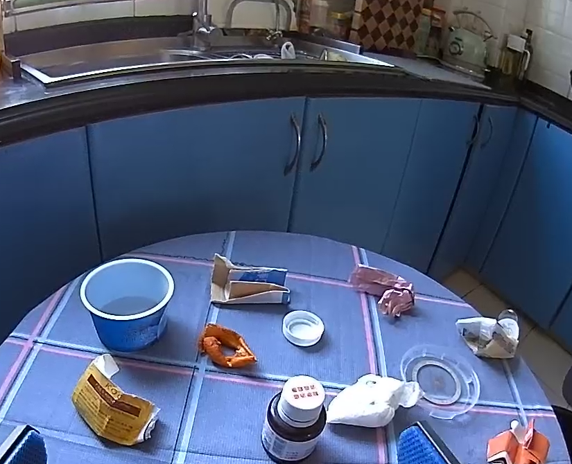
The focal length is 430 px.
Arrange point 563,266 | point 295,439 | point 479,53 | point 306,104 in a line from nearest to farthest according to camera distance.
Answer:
point 295,439 < point 306,104 < point 563,266 < point 479,53

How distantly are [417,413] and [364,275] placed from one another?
174mm

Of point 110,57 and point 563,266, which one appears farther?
point 563,266

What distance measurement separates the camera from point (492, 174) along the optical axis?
144.0 cm

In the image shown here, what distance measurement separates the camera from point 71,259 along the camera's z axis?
549mm

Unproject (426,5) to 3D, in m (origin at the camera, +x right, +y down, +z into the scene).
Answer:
(0.600, -0.953, 1.534)

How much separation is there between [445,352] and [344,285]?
14.1cm

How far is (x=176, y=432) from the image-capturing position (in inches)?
11.85

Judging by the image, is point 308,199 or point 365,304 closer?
point 365,304

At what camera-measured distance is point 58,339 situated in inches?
14.12

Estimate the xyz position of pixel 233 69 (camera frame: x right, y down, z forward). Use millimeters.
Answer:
(-72, -251, 621)

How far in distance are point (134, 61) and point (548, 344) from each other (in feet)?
5.496

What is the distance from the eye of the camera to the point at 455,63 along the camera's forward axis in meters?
1.541

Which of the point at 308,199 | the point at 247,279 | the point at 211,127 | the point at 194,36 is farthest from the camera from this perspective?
the point at 194,36

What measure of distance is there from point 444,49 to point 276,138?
4.165 feet

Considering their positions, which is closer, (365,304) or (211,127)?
(365,304)

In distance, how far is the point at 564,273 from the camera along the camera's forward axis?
1.354 m

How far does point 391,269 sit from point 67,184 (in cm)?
43.0

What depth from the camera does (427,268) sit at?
1452 mm

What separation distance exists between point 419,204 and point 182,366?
95.8 cm

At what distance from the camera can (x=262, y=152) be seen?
699 mm

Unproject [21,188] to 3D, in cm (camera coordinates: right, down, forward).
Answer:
(-31.7, -6.7, 45.2)

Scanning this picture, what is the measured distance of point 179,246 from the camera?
1.691 ft
